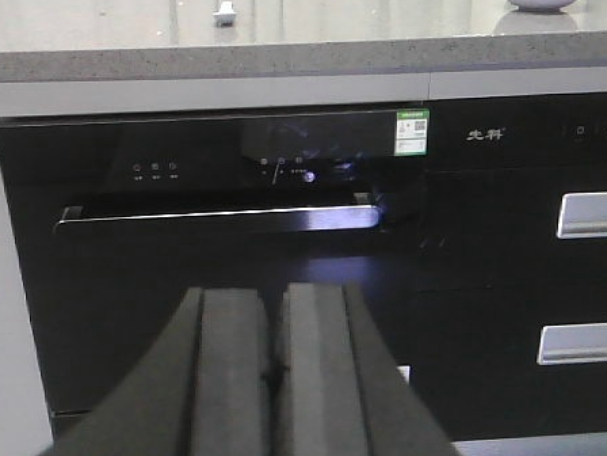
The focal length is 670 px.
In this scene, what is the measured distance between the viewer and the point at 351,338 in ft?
0.32

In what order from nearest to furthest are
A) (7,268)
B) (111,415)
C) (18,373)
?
(111,415) < (7,268) < (18,373)

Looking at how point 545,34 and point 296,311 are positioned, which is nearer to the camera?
point 296,311

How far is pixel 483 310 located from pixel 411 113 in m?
0.36

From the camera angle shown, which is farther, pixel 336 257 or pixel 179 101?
pixel 336 257

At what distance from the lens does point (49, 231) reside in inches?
37.16

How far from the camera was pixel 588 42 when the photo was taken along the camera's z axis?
893mm

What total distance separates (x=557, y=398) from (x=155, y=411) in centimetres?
123.4

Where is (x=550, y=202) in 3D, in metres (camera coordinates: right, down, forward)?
(0.365, -0.039, 1.019)

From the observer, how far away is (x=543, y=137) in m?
0.97

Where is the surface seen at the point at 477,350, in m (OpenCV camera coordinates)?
(0.281, 0.197, 1.136)

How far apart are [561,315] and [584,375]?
0.14 meters

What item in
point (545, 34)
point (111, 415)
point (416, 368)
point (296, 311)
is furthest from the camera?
point (416, 368)

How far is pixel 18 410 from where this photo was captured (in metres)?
1.09

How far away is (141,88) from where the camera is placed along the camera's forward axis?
87.2 cm

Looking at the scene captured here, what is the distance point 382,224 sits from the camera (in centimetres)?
100.2

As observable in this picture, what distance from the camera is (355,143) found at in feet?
3.07

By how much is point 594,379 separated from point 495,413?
17.3 cm

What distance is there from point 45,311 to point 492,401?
2.440 ft

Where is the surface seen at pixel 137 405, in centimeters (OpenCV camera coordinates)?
(-2.0, 2.1, 8.3)

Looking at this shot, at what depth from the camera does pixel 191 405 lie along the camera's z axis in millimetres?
84

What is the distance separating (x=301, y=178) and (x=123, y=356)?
39.8 centimetres

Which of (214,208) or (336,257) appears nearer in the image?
(214,208)
